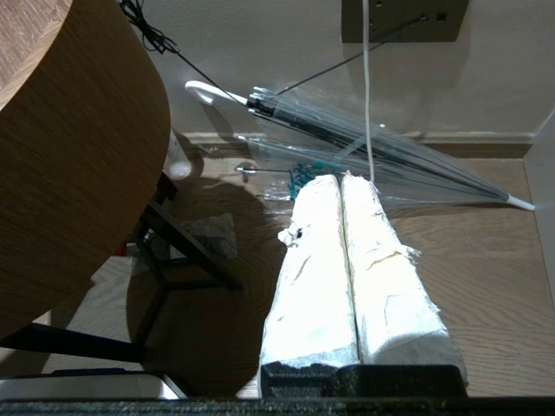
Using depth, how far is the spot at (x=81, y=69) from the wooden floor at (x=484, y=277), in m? My estimate is 0.715 m.
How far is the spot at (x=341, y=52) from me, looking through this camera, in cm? 59.2 cm.
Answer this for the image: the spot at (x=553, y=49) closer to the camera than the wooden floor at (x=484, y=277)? yes
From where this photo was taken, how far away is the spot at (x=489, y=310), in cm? It's roughly 65.6 cm from the lens.
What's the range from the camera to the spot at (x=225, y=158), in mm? Estimated at 902 mm.
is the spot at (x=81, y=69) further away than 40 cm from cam no
